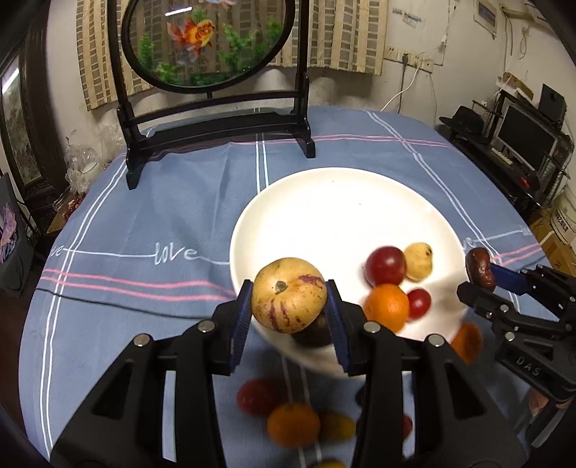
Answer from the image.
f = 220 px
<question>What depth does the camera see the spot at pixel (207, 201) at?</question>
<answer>28.7 centimeters or so.</answer>
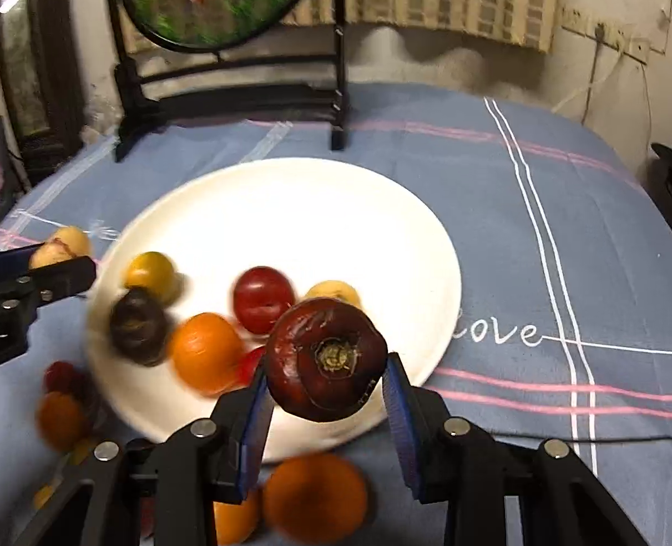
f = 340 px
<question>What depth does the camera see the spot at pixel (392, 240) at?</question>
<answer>25.4 centimeters or so.</answer>
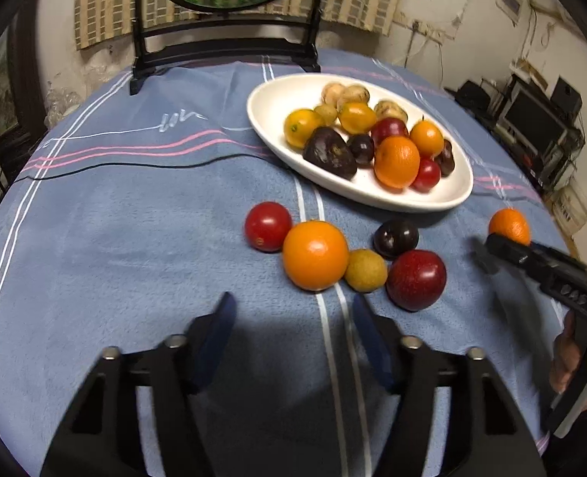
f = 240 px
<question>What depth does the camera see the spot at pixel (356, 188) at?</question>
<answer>14.7 centimeters or so.</answer>
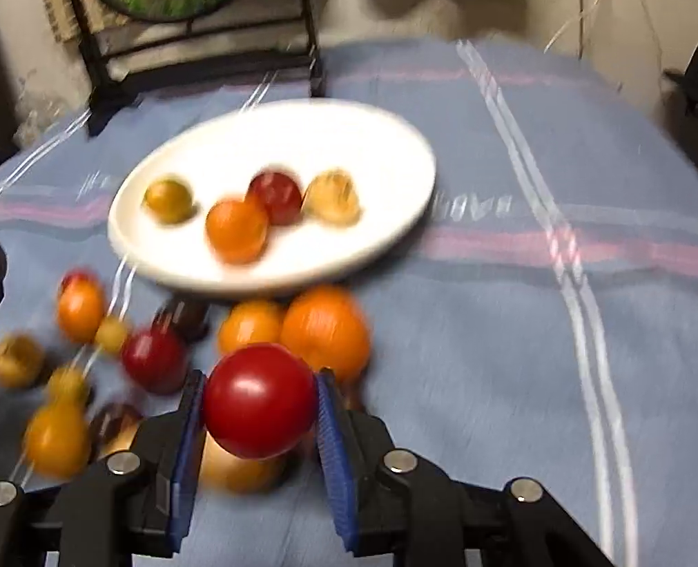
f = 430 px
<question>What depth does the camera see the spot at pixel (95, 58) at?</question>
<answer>49.6 centimeters or so.</answer>
